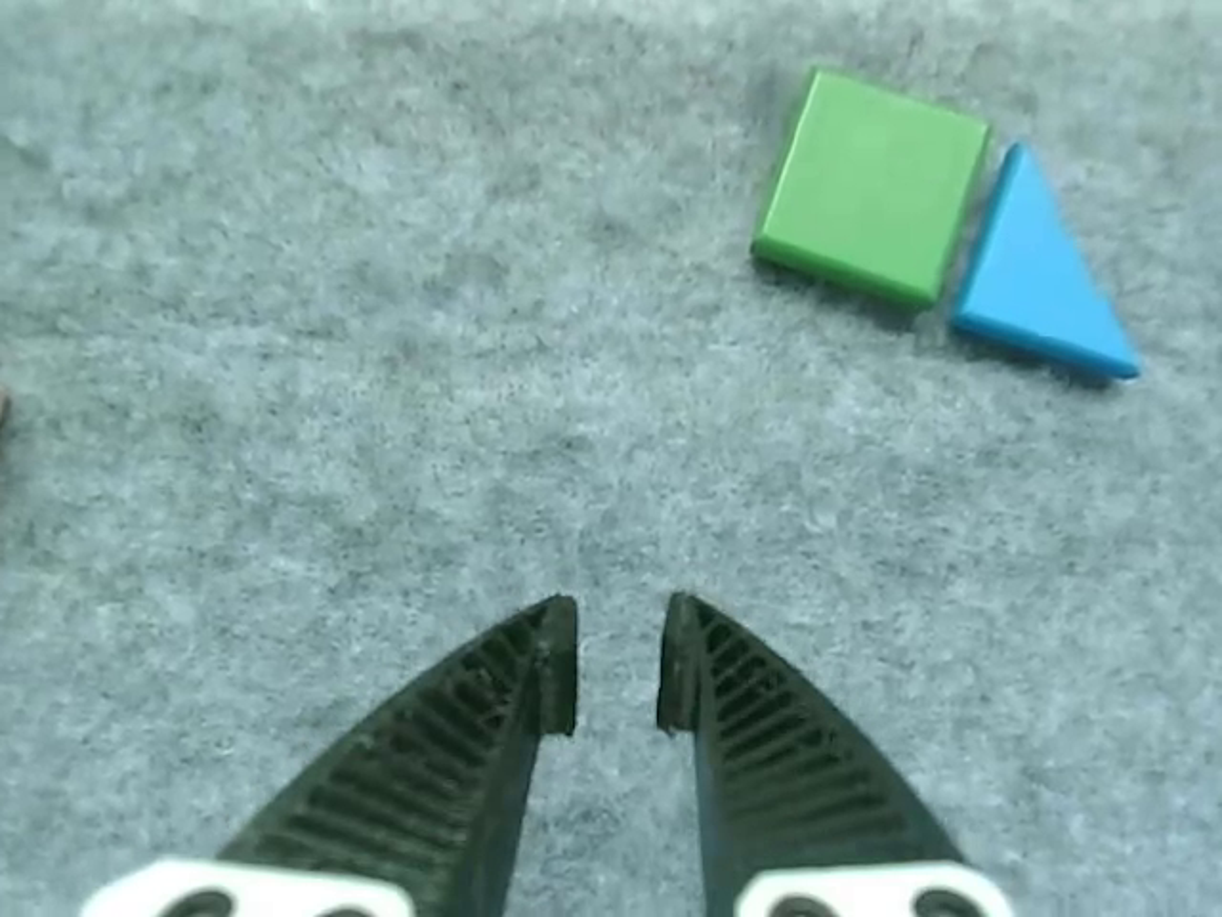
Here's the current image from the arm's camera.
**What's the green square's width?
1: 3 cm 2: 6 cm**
1

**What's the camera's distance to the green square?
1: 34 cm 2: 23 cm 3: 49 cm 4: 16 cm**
4

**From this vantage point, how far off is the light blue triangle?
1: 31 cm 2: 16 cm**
2

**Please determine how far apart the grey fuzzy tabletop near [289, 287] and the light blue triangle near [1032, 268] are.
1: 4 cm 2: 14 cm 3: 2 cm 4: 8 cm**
2

